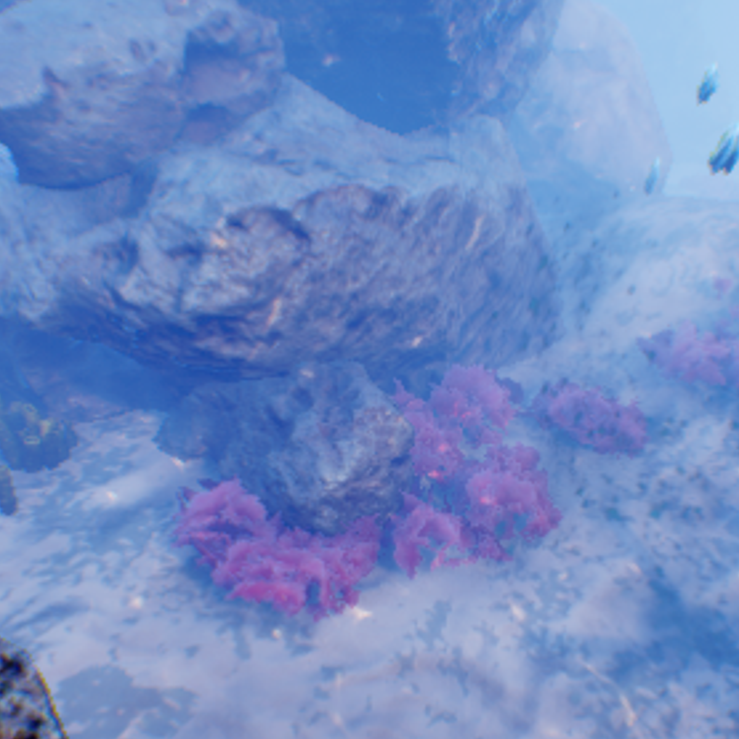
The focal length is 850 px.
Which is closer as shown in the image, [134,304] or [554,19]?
[134,304]

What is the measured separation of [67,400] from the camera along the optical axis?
11.0 metres

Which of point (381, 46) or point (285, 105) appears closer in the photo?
point (285, 105)

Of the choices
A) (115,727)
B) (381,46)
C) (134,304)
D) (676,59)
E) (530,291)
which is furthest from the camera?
(676,59)

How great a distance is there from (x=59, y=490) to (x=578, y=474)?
6.27 meters

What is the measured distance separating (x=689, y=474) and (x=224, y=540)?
6400 millimetres

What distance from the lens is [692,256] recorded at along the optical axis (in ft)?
50.1

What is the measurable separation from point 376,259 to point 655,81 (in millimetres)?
42455

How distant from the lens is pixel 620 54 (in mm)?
22428

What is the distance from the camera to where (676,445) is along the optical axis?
38.5 ft

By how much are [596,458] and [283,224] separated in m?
5.29

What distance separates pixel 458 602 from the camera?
838cm

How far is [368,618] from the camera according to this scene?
7.99 metres

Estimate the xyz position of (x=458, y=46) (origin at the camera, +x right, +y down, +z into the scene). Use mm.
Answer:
(1308, -4408, 12233)

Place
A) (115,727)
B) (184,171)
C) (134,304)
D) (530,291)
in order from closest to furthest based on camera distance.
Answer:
(115,727), (134,304), (184,171), (530,291)

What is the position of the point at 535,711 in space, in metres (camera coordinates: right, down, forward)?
(1.48, 3.03, 7.13)

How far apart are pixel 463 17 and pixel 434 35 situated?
484 mm

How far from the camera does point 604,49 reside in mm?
22370

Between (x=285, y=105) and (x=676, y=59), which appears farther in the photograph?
(x=676, y=59)

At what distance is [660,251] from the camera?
1600 cm

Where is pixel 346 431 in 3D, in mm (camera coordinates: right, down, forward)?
(-193, 685, 8839)

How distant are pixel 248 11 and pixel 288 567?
7186 mm

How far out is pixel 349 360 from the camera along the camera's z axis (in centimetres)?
1025
